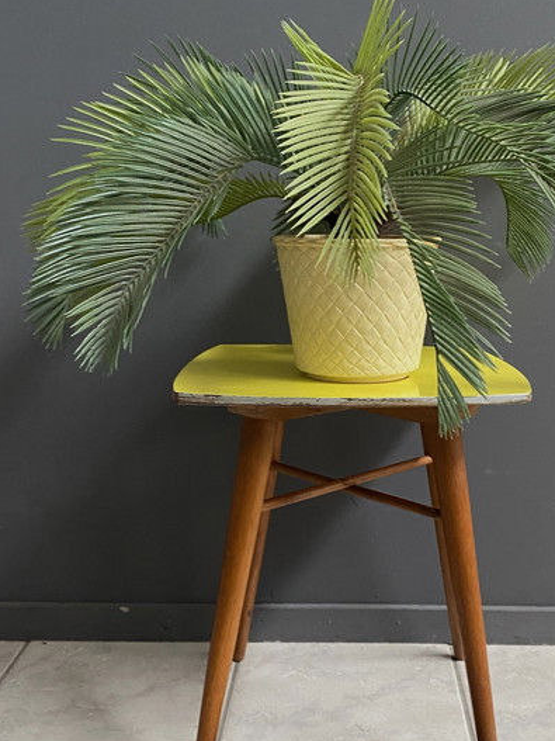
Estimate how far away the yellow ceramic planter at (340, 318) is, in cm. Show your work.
Opposite edges: (286, 309), (425, 309)
True size ≈ 17.2 cm
Apparent size = 425 - 286 = 139 px
Focal length ≈ 820 px
Depth = focal length × true size / apparent size = 820 × 17.2 / 139 = 101.5 cm
